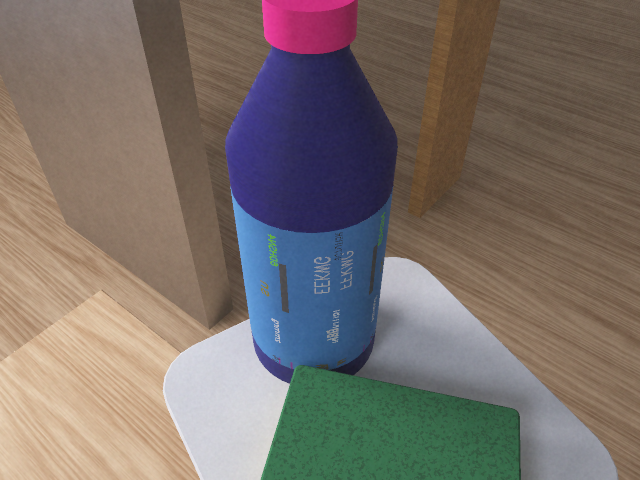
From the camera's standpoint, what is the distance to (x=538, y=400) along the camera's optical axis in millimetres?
272

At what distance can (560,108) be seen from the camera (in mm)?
2398

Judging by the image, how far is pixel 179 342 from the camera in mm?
1547

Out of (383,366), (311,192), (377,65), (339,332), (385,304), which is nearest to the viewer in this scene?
(311,192)

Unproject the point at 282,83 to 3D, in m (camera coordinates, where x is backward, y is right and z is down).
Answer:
(-0.180, -0.012, -0.050)

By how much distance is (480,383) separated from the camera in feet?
0.913

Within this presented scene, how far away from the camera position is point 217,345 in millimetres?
294

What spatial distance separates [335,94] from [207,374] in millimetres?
165

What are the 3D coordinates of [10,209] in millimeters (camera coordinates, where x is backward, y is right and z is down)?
(-1935, -1073, -106)

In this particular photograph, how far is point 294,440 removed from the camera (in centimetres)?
23.2

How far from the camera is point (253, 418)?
265 millimetres

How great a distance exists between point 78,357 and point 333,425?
0.461 m

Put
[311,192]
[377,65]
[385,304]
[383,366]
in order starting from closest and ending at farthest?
1. [311,192]
2. [383,366]
3. [385,304]
4. [377,65]

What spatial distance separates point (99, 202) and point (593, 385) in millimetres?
1416

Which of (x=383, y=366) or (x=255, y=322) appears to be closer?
(x=255, y=322)

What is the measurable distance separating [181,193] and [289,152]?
1085 millimetres

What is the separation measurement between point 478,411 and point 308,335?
80mm

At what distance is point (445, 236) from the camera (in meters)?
1.844

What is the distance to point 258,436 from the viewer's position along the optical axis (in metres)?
0.259

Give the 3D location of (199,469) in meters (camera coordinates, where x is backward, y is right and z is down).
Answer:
(-0.248, -0.053, 0.102)

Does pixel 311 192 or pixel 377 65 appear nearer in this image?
pixel 311 192

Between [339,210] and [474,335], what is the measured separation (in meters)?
0.142
